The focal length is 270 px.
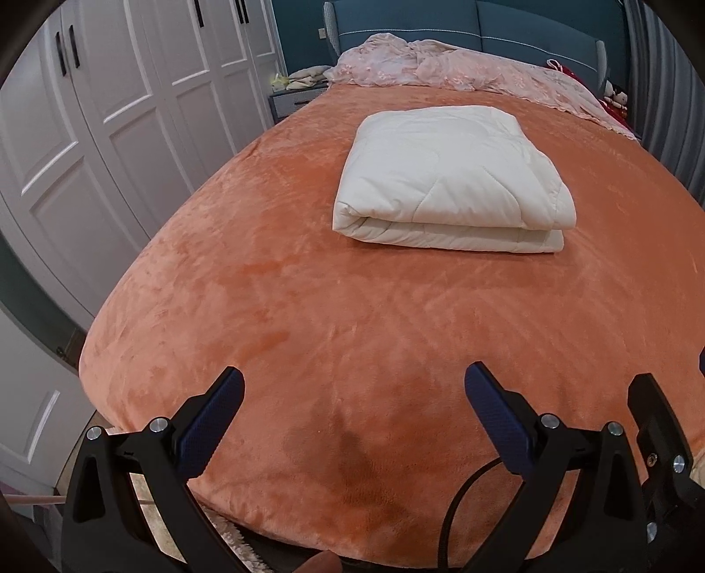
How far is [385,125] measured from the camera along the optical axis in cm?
29.4

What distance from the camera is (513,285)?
0.739 feet

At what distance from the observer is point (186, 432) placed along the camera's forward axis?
0.207 ft

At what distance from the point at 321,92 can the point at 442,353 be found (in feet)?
5.763

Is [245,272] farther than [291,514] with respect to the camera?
Yes

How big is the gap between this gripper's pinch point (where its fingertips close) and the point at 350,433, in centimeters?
7.3

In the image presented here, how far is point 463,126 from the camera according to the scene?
0.249m

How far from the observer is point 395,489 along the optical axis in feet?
0.446

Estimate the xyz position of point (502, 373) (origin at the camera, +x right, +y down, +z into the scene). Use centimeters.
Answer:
(11.5, 6.5, 17.4)

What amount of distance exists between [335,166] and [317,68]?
1.518m

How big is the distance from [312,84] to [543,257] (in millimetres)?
1749

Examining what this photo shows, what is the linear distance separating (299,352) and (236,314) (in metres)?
0.081

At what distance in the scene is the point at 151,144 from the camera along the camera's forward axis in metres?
0.781

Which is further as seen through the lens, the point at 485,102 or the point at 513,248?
the point at 485,102

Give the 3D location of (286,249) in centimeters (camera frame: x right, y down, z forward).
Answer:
(-7.2, -4.3, 29.7)

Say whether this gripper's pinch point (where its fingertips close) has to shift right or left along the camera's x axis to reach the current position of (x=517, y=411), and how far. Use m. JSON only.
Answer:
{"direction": "right", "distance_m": 0.054}

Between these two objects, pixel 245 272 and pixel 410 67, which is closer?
pixel 245 272

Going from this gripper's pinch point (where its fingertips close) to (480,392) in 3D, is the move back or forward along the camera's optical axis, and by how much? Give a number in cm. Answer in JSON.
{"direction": "back", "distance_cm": 4.0}

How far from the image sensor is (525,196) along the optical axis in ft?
0.631

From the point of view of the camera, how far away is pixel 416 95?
82.1cm

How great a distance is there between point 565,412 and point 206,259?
405 mm

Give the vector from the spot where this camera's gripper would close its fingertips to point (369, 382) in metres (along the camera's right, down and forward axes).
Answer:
(0.014, 0.034, 0.058)

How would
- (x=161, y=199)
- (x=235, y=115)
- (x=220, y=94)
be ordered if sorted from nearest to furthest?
(x=161, y=199)
(x=220, y=94)
(x=235, y=115)

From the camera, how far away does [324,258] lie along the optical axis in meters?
0.280

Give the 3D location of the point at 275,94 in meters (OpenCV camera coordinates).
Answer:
(-0.515, -1.326, 1.461)

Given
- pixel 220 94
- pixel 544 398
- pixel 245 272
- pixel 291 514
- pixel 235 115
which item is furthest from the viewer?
pixel 235 115

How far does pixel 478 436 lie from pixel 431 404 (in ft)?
0.139
